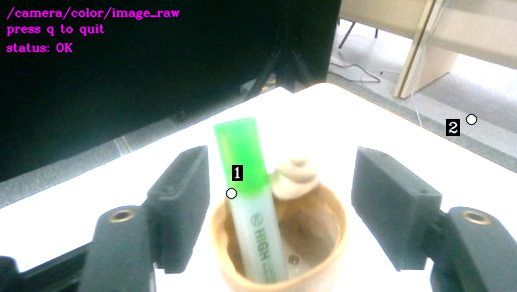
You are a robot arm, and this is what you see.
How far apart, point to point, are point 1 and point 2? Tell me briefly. That's roughly 1.692 metres.
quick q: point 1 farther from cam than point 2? no
